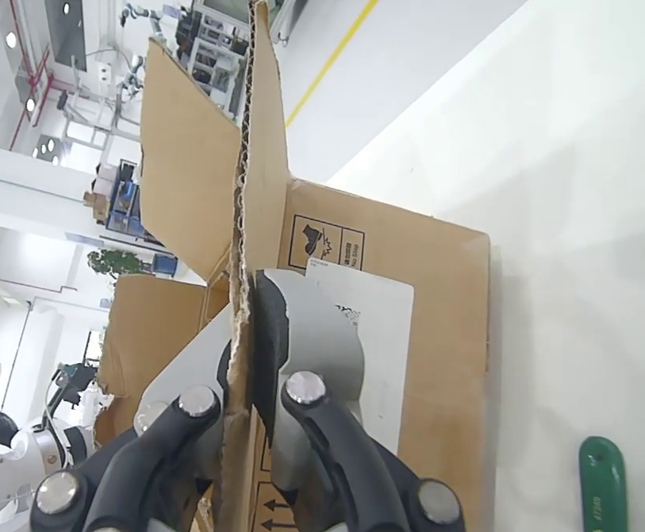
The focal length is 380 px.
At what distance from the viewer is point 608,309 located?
0.223m

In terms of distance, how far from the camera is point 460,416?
0.232 m

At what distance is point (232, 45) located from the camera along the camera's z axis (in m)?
4.996

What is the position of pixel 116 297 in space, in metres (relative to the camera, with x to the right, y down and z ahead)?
(-0.271, 0.040, 0.465)

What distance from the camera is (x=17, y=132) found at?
6.183 m

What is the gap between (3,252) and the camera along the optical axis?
6343 millimetres

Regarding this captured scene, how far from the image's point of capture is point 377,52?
1.925m

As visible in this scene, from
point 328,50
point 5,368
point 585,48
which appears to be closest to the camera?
point 585,48

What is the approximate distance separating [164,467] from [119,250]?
7.119 meters

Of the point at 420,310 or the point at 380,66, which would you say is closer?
the point at 420,310

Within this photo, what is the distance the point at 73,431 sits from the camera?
1.503 feet

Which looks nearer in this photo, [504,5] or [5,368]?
[504,5]

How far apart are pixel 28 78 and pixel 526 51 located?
858.7 cm

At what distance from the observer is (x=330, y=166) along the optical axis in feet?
6.939

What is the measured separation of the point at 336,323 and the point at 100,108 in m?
6.584

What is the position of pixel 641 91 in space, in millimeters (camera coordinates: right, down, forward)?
(178, -98, 235)

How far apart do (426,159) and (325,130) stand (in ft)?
6.498

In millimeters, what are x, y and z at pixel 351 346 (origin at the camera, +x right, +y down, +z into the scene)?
(7, 21, 101)

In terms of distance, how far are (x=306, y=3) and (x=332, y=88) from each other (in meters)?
1.369

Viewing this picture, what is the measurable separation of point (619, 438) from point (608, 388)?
2.5 centimetres

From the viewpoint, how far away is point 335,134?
7.004ft

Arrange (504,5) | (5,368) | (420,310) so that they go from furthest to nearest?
(5,368) → (504,5) → (420,310)

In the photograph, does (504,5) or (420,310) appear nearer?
(420,310)
